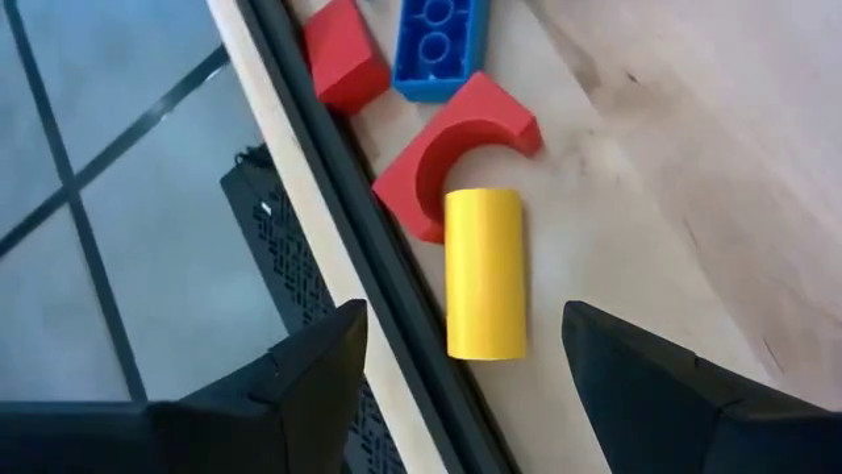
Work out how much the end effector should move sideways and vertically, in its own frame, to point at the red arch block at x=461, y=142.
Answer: Right: 4 millimeters and up: 34 millimeters.
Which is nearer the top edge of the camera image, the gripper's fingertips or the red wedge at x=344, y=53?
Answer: The red wedge at x=344, y=53.
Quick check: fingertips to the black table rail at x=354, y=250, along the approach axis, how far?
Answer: Approximately 70 millimeters.
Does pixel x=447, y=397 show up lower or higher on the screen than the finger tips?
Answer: Lower.
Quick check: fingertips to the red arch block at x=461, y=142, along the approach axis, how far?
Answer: Approximately 77 millimeters.
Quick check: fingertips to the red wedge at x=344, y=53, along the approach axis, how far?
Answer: Approximately 104 millimeters.
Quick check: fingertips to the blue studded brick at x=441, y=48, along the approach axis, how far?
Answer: Approximately 94 millimeters.
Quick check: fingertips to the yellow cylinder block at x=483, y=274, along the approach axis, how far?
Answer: Approximately 40 millimeters.
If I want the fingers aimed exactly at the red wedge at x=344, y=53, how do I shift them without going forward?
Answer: Left: 46 millimeters and up: 69 millimeters.
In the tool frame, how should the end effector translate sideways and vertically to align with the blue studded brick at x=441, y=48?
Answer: Left: 4 millimeters and up: 70 millimeters.
